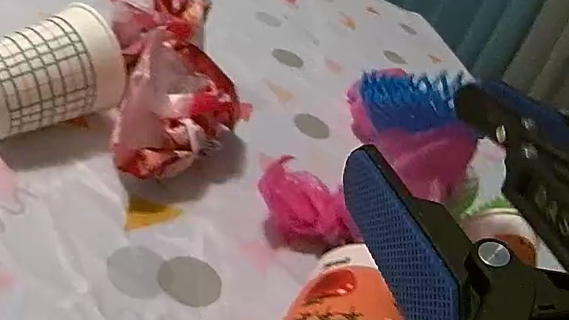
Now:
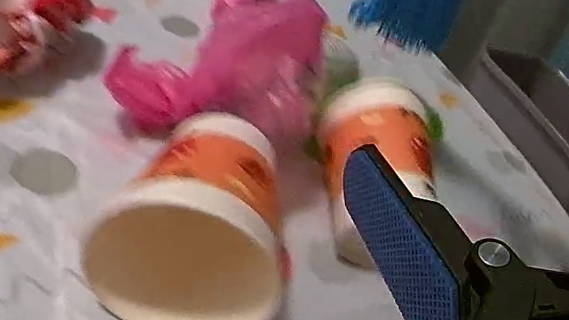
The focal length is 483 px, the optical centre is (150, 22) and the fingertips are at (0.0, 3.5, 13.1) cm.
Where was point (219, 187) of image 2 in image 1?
out of view
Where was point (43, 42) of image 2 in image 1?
[196, 149]
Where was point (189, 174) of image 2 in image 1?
[354, 314]
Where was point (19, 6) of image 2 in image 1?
[176, 111]
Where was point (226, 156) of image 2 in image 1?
[382, 293]
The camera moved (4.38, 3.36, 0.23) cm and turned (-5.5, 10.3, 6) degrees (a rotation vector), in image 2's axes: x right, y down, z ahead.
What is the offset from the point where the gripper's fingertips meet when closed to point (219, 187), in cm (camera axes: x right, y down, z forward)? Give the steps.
Match in image 1: out of view, so can't triangulate
Estimated depth ≈ 15.7 cm
Right of the camera ≈ 2.4 cm
Down from the camera ≈ 5.6 cm
From the fingertips = (right, down, depth) - fingertips = (2.4, 5.6, 15.7) - (0.0, 3.5, 13.1) = (2.4, 2.1, 2.6) cm
Would the fingertips close on that exact spot? no
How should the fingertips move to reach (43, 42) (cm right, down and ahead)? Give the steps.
Match in image 1: (196, 149)
Lens distortion: small
Corrected for the turn = (196, 149) rotated by (5.5, -10.3, -6) degrees = (119, 99)
Disparity in x = 119 - 43 = 76 px
Pixels from centre = 119 - 150 = -31 px
Depth = (focal length · move right - pixels from centre · move ahead) / disparity = (483 · 4.38 - (-31) · 0.23) / 76 = (2115.54 - (-7.13)) / 76 = 2122.67 / 76 = 27.9 cm
Right of the camera = (x - centre x) · depth / focal length = (43 - 150) · 27.9 / 483 = -6.2 cm
Down from the camera = (y - centre y) · depth / focal length = (42 - 22) · 27.9 / 483 = 1.2 cm
From the fingertips = (right, down, depth) - fingertips = (-6.2, 1.2, 27.9) - (0.0, 3.5, 13.1) = (-6.2, -2.3, 14.8) cm
Would the fingertips close on that exact spot? no
